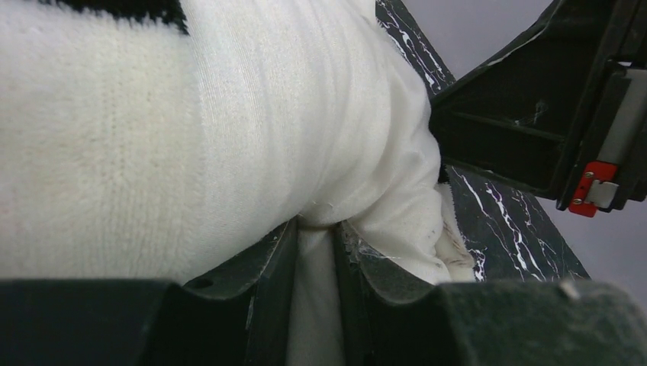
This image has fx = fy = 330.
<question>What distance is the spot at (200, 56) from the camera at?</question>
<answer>Somewhere near 7.1 centimetres.</answer>
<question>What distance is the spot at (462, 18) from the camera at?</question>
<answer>Somewhere near 50.4 centimetres.</answer>
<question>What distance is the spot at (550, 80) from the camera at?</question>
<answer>Somewhere near 12.6 centimetres.</answer>
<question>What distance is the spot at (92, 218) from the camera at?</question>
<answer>Somewhere near 6.2 centimetres.</answer>
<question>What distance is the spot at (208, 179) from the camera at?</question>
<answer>Somewhere near 7.4 centimetres.</answer>
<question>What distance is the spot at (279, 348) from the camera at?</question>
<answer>Somewhere near 9.7 centimetres.</answer>
